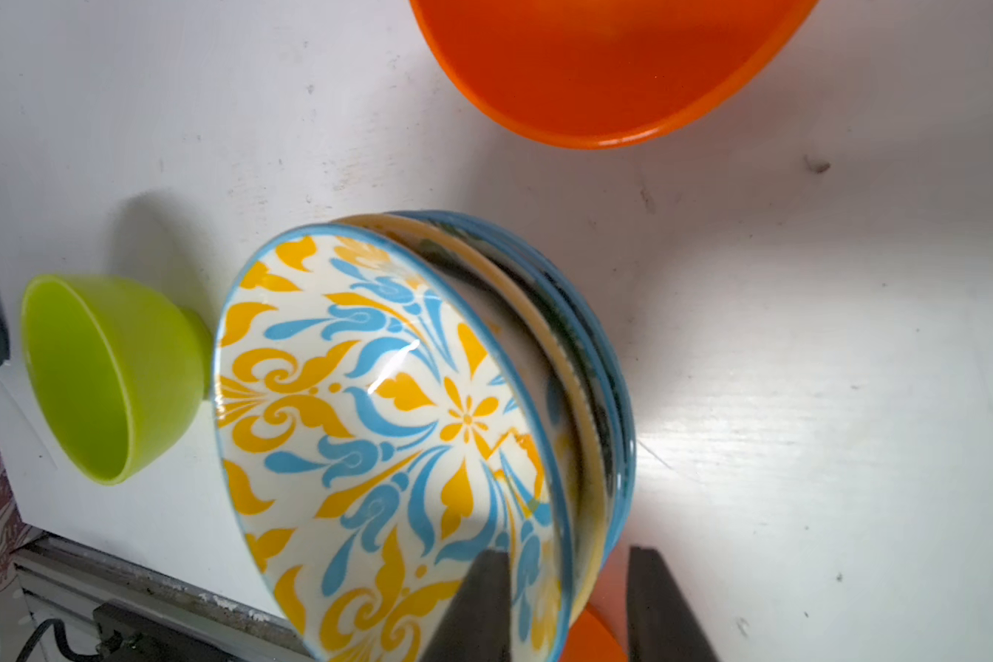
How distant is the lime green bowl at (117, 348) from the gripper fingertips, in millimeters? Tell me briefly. Right now, the lime green bowl at (117, 348) is 265 millimeters from the gripper tips.
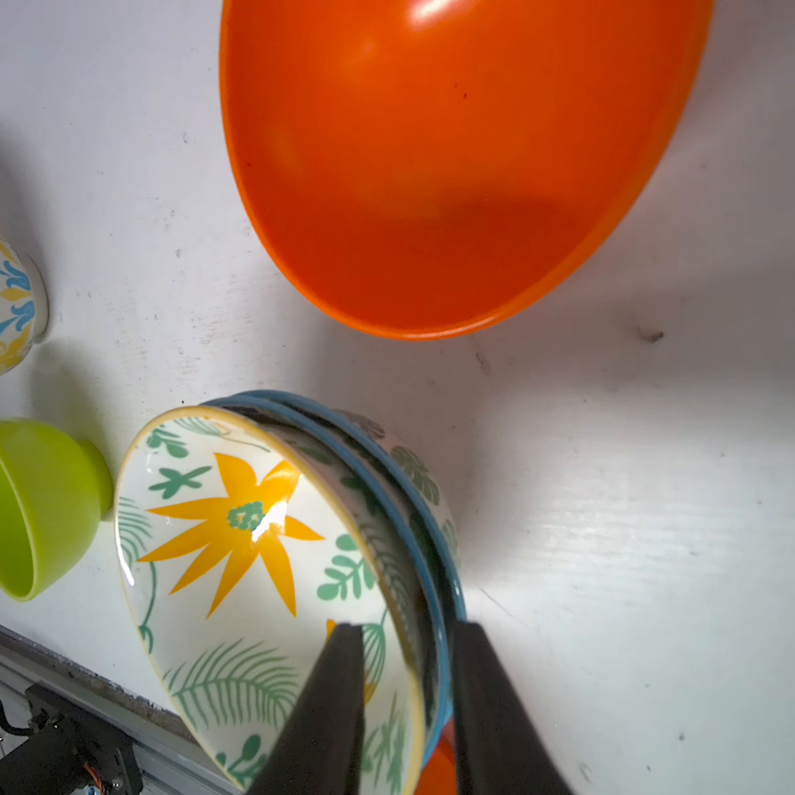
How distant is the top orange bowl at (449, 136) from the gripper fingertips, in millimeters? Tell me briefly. Right now, the top orange bowl at (449, 136) is 131 millimeters from the gripper tips.
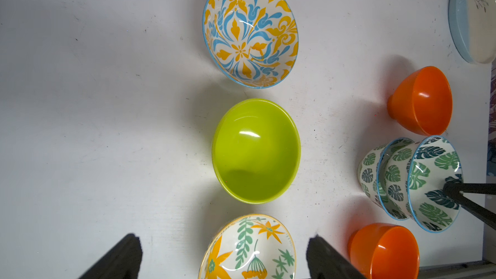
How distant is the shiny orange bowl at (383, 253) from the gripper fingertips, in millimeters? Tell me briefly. Right now, the shiny orange bowl at (383, 253) is 374 millimeters from the gripper tips.
